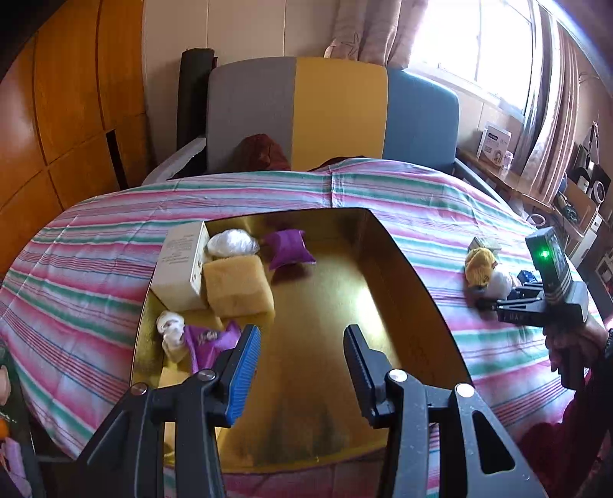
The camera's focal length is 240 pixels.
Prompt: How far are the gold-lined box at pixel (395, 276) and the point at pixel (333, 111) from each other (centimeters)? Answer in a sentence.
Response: The real-world distance between the gold-lined box at pixel (395, 276) and the point at pixel (333, 111) is approximately 80.5 centimetres.

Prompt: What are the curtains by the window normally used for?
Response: They are used to block light and give privacy.

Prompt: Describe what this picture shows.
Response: A two-jawed gripper reaches over a gold-coloured tray holding several small items on a bed with a striped cover, while a hand on the right holds another gripper device near more small items.

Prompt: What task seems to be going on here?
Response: Picking up or sorting small items

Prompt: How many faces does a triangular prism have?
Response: A triangular prism has five faces.

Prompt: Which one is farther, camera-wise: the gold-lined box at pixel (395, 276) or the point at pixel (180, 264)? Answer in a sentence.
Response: Of the gold-lined box at pixel (395, 276) and the point at pixel (180, 264), the camera is farther from the gold-lined box.

